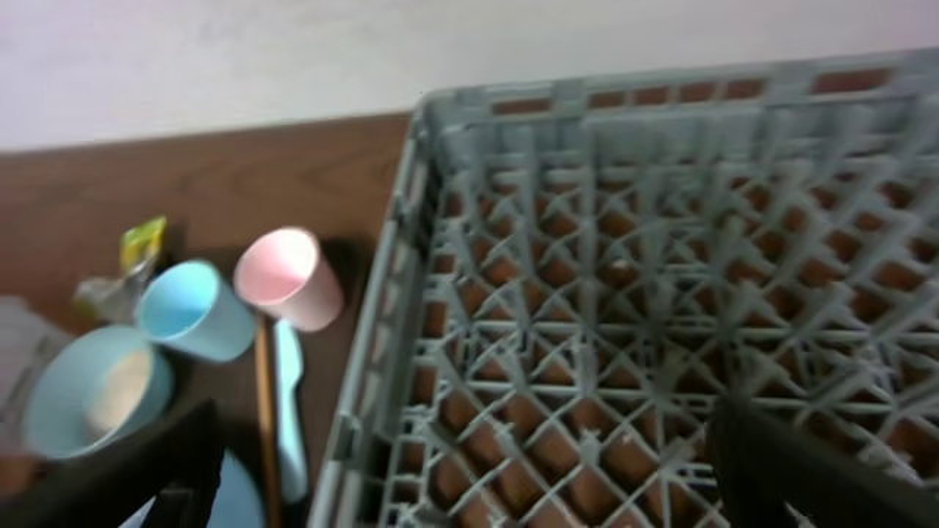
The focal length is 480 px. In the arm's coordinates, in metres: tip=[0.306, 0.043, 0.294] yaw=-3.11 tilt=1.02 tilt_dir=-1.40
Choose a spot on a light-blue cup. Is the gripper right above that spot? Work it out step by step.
Light-blue cup: pixel (213, 335)
Going straight down, the gripper lands: below the picture
Offset right in the picture ≈ -0.284 m
Offset up in the picture ≈ 0.153 m
Picture right, in the arm's axes = (cos(yaw), sin(yaw)) = (cos(-3.11), sin(-3.11)) = (-1.000, -0.032)
Picture up, in the arm's axes = (-sin(yaw), cos(yaw)) = (0.032, -1.000)
Move = offset right * picture right + offset up * picture up = -0.284 * (-1.000, -0.032) + 0.153 * (0.032, -1.000) = (0.289, -0.144) m
Target = tip + move = (0.306, 0.043) + (0.289, -0.144) = (0.595, -0.101) m
Length of the move = sqrt(0.289^2 + (-0.144)^2) = 0.323 m
Lined up (within 0.02 m)? 0.323 >= 0.02, so no
